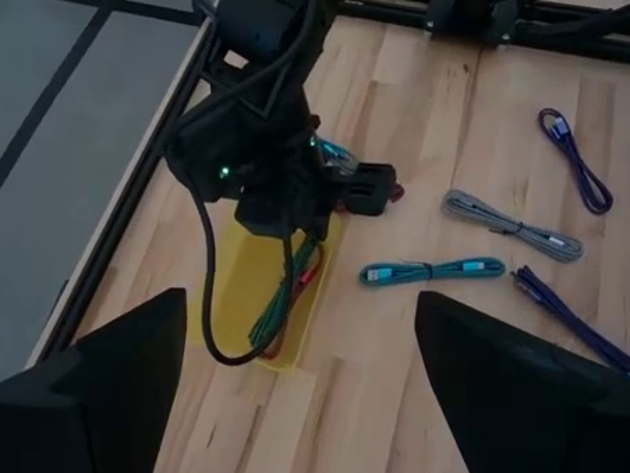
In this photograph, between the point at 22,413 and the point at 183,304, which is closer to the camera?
the point at 22,413

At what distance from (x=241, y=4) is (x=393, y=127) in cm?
37.0

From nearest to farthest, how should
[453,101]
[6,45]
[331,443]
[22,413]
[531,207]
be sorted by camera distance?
1. [22,413]
2. [331,443]
3. [531,207]
4. [453,101]
5. [6,45]

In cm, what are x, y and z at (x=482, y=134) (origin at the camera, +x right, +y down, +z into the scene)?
(22.6, -13.9, 64.0)

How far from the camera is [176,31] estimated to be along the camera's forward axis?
1.896 metres

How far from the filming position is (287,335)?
1.727ft

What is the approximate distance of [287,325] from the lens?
531mm

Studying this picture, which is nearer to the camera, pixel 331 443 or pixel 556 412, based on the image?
pixel 556 412

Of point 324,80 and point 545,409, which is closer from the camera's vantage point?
point 545,409

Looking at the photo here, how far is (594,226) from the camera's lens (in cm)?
58.8

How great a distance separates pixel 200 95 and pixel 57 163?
126.9 cm

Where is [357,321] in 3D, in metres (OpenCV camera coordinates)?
(0.048, 0.099, 0.535)

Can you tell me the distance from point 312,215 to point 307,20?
180 millimetres

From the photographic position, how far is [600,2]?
0.735 metres

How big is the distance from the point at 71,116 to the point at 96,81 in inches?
7.49

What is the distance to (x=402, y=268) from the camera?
1.802ft

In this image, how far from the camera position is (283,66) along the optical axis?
1.025 feet

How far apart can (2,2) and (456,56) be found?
2.279 meters

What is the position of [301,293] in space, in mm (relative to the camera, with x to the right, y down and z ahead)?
(-18, 69, 543)

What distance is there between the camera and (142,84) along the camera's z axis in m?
1.783

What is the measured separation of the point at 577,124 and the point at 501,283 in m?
0.264

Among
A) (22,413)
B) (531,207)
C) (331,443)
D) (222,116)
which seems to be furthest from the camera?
(531,207)

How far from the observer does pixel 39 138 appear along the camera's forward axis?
167.6 centimetres
